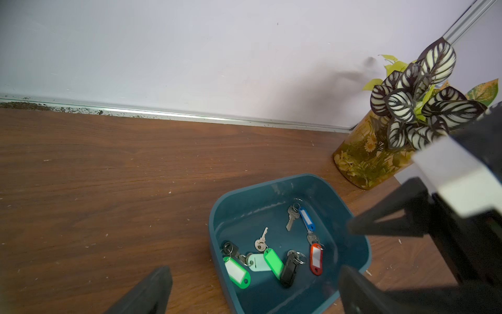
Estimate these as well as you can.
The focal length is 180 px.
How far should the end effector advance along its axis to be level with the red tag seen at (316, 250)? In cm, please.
Approximately 15.6 cm.

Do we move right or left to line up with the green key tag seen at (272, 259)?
The green key tag seen at (272, 259)? right.

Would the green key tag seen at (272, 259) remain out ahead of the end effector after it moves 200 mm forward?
no

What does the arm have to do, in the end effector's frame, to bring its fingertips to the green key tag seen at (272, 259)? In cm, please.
You'd move 3.4 cm right, 15.4 cm down and 12.4 cm forward.

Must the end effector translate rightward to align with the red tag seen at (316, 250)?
yes

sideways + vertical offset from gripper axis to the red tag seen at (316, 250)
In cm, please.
To center the red tag seen at (316, 250) on the tool axis, the gripper moves 11.5 cm right and 17.2 cm down.

